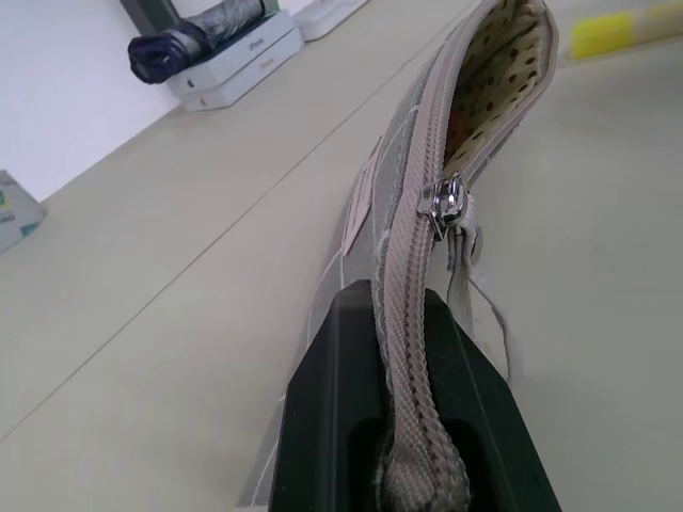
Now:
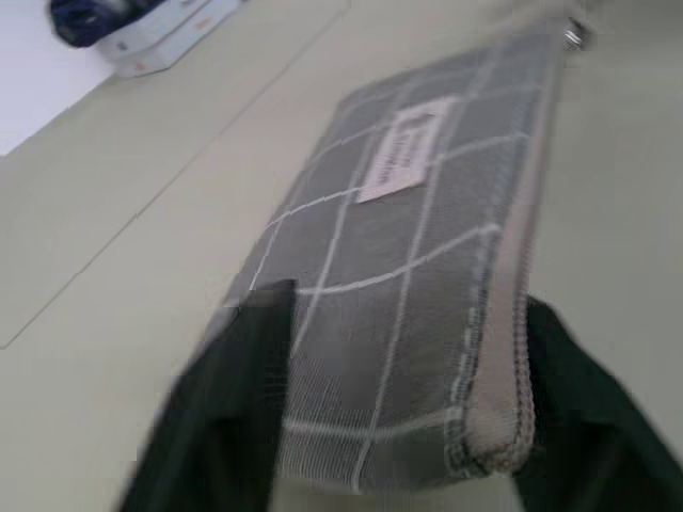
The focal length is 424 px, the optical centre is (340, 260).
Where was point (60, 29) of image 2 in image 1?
[136, 66]
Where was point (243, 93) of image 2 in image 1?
[303, 138]
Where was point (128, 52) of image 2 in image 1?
[195, 89]
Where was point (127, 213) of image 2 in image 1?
[186, 251]
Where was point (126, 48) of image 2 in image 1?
[193, 85]
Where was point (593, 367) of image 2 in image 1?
on the gripper
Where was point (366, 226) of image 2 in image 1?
moved
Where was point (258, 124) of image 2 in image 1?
[317, 173]
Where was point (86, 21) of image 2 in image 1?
[162, 61]
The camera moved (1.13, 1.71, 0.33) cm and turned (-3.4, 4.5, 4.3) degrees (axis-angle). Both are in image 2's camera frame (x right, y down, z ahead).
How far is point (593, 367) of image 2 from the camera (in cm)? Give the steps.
Match in image 1: it moves with the camera, so can't triangulate
Depth by eye ≈ 6.5 cm
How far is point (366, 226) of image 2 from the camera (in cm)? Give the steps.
Match in image 1: it moved, so can't triangulate
Depth by eye ≈ 14.2 cm
